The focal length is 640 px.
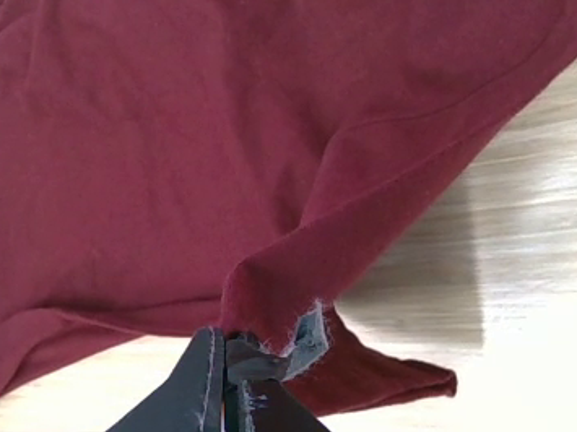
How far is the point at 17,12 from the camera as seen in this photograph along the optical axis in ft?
1.364

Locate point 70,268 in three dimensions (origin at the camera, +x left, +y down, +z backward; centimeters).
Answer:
(15.1, 3.6, -42.8)

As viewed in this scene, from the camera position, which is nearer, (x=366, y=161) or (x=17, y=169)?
(x=366, y=161)

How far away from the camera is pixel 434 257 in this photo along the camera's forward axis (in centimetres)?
31.9

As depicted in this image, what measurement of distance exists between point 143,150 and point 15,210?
128 mm

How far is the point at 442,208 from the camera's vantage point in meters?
0.316

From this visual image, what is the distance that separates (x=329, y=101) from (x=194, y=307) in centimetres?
14.7

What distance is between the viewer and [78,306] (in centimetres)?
42.6

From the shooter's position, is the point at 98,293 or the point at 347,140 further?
the point at 98,293

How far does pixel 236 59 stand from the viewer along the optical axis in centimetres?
35.6

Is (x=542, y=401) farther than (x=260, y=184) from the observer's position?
No

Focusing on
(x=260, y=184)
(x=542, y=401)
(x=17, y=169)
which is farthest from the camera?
(x=17, y=169)

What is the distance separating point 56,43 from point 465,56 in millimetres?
259

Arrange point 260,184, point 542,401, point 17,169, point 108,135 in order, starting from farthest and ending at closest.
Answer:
point 17,169
point 108,135
point 260,184
point 542,401

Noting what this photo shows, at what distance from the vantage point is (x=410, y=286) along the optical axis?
0.325 metres

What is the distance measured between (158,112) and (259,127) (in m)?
0.071

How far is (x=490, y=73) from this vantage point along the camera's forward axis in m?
0.297

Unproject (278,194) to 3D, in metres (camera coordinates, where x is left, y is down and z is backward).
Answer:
(0.006, -0.012, -0.352)

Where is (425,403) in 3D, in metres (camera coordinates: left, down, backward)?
(-0.069, 0.096, -0.325)

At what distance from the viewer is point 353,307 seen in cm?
34.0

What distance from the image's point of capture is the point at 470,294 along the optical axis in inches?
12.30

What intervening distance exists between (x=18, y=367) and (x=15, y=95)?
0.653 feet

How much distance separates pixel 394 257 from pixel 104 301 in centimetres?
20.0
